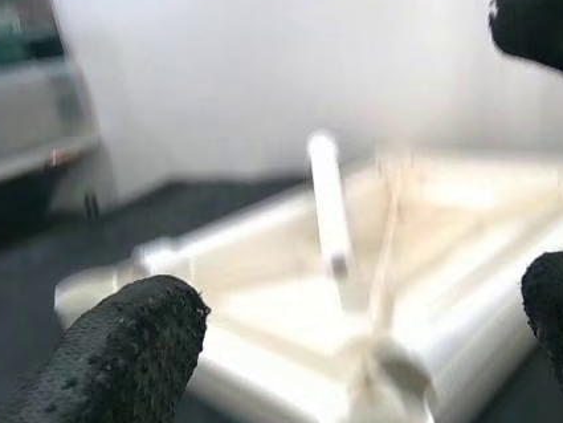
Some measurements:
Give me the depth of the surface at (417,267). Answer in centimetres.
44.4cm.
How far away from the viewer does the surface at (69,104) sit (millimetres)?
951mm.
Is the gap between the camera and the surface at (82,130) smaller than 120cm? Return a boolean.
True
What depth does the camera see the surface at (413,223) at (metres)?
0.523m.
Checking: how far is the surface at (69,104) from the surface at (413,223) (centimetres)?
67.6cm.
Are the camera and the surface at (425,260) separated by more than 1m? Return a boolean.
False
